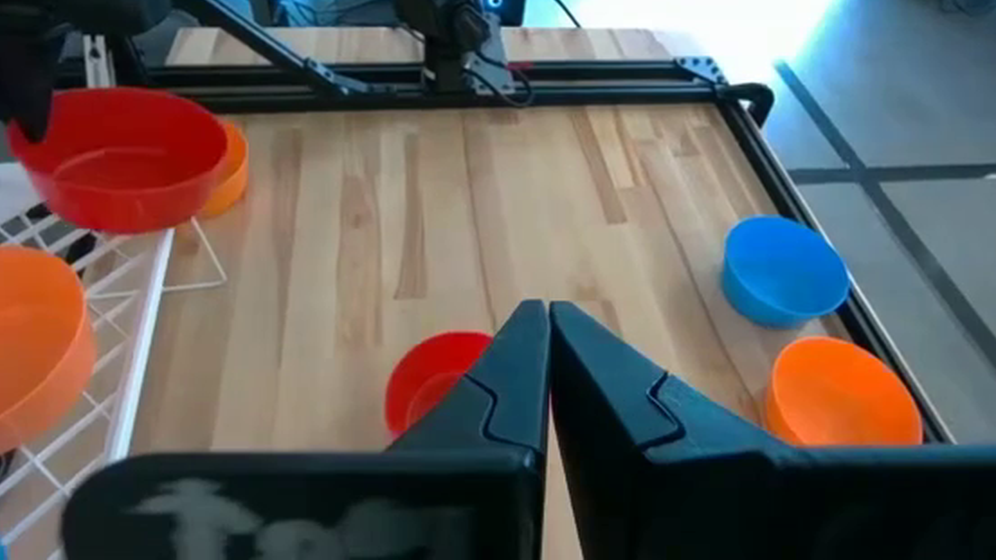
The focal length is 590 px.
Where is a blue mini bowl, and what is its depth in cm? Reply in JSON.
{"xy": [786, 272], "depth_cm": 60.2}
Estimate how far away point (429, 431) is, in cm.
6.3
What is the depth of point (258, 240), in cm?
58.6
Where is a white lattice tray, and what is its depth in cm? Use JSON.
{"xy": [0, 216], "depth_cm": 39.9}
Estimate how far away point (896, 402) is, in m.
0.49
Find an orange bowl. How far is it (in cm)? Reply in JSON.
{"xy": [13, 346], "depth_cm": 31.6}
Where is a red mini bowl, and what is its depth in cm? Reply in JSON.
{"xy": [121, 164], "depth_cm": 40.0}
